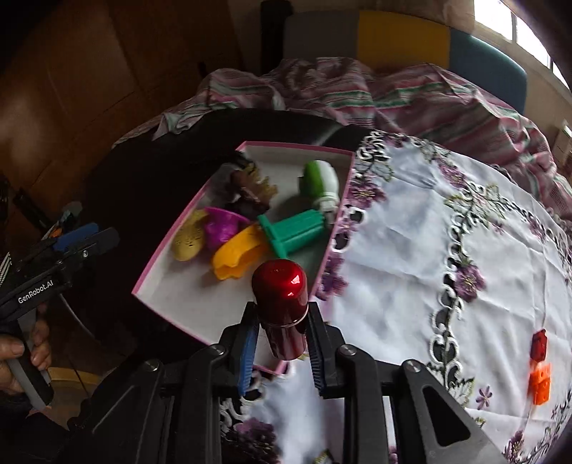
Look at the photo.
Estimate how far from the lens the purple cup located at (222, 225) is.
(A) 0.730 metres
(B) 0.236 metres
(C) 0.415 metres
B

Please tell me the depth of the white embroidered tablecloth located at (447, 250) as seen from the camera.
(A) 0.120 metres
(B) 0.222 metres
B

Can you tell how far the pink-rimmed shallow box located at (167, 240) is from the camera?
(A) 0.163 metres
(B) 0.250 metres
B

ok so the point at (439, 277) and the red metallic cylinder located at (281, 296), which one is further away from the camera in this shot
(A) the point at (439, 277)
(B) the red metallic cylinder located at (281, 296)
A

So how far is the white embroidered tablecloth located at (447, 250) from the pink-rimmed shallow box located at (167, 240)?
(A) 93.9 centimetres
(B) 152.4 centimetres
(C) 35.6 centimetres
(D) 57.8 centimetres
C

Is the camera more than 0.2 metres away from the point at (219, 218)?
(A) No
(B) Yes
B

